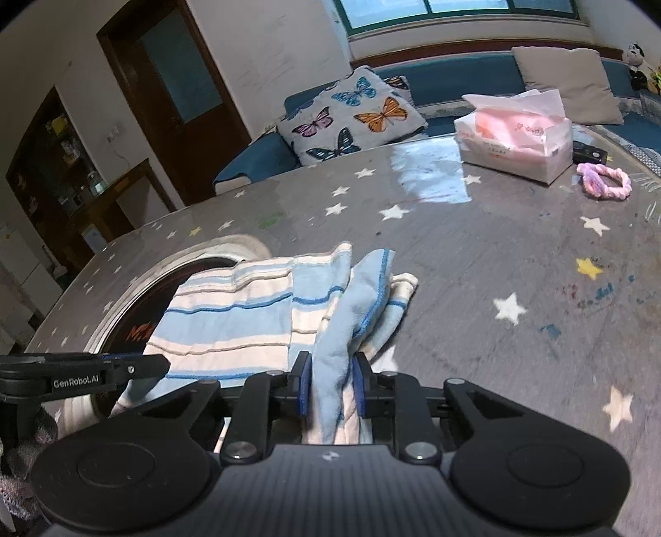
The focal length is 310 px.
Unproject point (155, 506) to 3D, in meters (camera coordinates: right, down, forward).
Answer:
(-0.029, 0.037, 0.036)

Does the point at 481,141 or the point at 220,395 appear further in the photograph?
the point at 481,141

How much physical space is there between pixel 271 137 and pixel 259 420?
1.636 metres

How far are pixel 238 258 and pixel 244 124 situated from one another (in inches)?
74.73

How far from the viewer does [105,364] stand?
0.483 ft

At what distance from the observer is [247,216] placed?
41.6cm

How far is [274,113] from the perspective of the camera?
1749 millimetres

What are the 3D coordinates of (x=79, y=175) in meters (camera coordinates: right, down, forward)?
(-2.751, -1.221, 2.379)

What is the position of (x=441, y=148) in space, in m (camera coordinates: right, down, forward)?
(0.154, -0.190, 0.375)

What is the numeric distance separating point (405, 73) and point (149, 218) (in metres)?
2.499

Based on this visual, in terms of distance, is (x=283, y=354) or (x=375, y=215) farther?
(x=375, y=215)

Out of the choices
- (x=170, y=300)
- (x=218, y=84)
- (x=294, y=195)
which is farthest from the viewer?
(x=218, y=84)

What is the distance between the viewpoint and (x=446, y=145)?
0.381m

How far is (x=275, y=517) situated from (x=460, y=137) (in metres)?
0.377

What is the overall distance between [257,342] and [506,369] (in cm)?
14.5

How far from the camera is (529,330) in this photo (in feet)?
0.498

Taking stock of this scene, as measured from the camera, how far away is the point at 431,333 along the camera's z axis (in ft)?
0.586

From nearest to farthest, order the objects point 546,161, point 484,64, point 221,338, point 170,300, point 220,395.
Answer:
point 220,395 < point 221,338 < point 546,161 < point 170,300 < point 484,64

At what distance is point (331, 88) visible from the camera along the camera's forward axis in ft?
4.435

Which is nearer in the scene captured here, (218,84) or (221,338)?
(221,338)

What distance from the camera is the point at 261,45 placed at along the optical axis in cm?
143.5

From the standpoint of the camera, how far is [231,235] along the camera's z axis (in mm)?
387

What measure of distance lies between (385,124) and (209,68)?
1303mm
